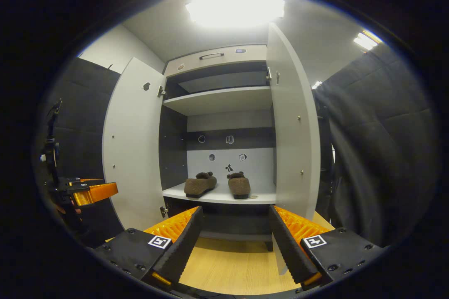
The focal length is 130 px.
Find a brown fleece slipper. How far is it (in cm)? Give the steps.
Location: (238, 182)
Edge pixels: (229, 188), (249, 183)
Span in pixels = √((249 − 229)² + (188 − 183)²) = 21 px
Real span ≈ 7.4 cm
Depth = focal length × real span ÷ span in pixels = 130 × 7.4 ÷ 21 = 45.8 cm
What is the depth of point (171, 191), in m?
0.51
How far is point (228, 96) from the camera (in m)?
0.51
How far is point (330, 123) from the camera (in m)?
0.98
